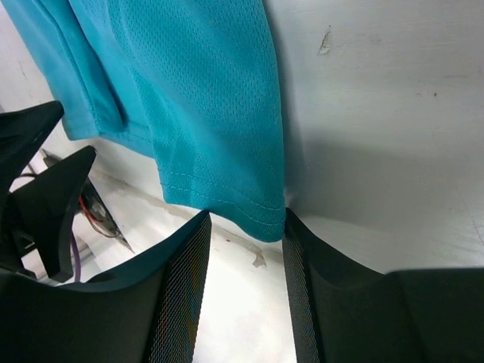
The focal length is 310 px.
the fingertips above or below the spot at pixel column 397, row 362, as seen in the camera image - above
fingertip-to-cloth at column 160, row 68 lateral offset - left: 3 cm
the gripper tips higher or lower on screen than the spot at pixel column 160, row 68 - lower
